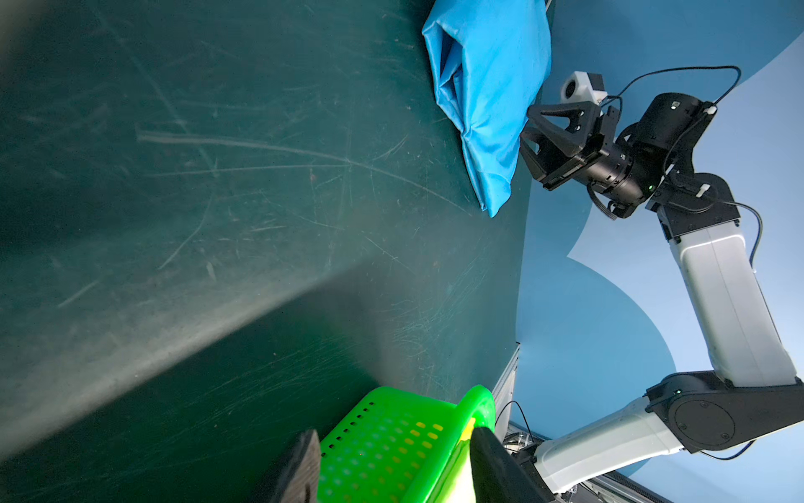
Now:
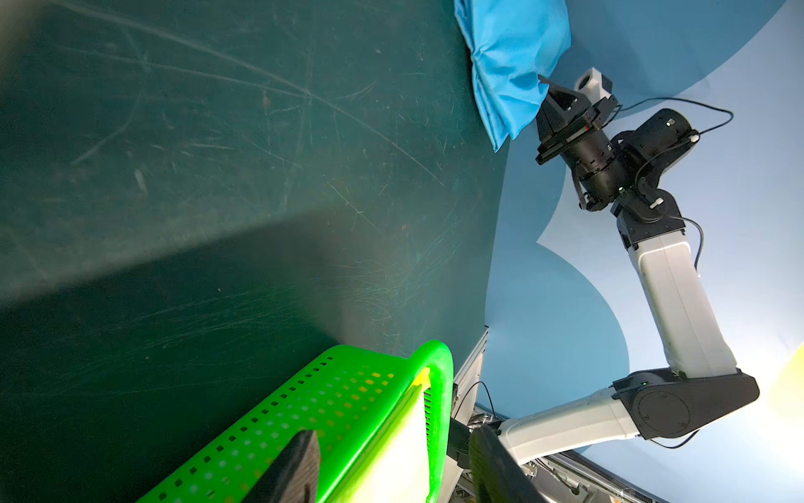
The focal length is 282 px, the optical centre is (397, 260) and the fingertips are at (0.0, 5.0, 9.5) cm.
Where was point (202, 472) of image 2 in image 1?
out of view
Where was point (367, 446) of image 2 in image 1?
out of view
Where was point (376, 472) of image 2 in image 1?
out of view
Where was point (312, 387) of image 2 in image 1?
[358, 437]
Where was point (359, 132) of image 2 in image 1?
[393, 185]
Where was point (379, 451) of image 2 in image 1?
out of view
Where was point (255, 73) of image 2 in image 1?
[303, 155]
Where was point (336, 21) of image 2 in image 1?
[371, 91]
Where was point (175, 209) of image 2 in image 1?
[238, 289]
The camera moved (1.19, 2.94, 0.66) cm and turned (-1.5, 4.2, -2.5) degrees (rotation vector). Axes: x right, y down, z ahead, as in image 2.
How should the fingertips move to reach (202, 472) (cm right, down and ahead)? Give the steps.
Match in image 1: out of view, so can't triangulate
Depth by eye ≈ 15.2 cm
Right of the camera ≈ -10.6 cm
Down from the camera ≈ 10.7 cm
From the fingertips = (right, down, depth) - fingertips = (-10.6, 10.7, 15.2) - (0.0, 5.0, 9.5) = (-10.6, 5.7, 5.7) cm
Between the fingers? no
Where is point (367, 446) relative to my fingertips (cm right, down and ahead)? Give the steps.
Match in image 1: out of view, so can't triangulate
Depth by eye ≈ 15.7 cm
Right of the camera ≈ -1.7 cm
Down from the camera ≈ 9.7 cm
From the fingertips = (right, down, depth) - fingertips = (-1.7, 9.7, 15.7) - (0.0, 5.0, 9.5) = (-1.7, 4.7, 6.2) cm
Between the fingers? no
